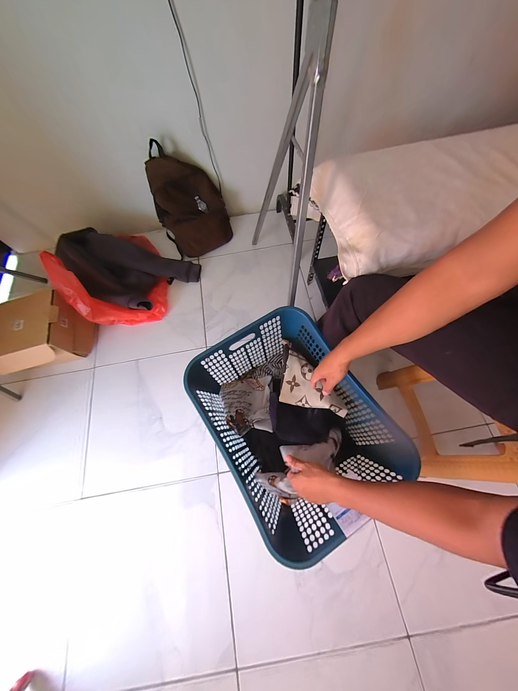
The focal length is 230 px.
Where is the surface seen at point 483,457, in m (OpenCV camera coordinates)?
(0.523, 0.262, 0.536)

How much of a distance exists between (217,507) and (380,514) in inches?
24.70

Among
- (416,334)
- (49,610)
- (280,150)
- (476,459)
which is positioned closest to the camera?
(416,334)

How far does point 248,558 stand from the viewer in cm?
76.0

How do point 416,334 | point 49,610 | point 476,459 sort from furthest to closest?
point 49,610, point 476,459, point 416,334

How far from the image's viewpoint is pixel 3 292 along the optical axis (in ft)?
3.520

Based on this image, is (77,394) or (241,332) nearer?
(241,332)

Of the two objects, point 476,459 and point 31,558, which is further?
point 31,558

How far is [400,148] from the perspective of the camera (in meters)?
0.622

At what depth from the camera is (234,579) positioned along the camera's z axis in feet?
2.372

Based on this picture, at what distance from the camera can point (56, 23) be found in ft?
1.671

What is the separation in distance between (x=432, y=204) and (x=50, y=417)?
4.802 feet

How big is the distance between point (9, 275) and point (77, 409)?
71.6 centimetres

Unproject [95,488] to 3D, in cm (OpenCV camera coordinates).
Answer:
(-61.5, 53.8, 86.4)

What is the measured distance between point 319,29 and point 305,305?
79.9 centimetres

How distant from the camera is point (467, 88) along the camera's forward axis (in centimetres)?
100.9

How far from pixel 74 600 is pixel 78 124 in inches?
65.39

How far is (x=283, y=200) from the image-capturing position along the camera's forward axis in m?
1.184

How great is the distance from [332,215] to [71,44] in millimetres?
760

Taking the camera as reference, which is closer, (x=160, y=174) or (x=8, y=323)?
(x=8, y=323)

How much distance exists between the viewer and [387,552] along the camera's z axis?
30.30 inches

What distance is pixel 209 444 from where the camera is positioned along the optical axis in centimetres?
88.5

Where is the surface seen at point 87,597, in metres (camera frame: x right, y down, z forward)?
(-0.576, 0.848, 0.773)
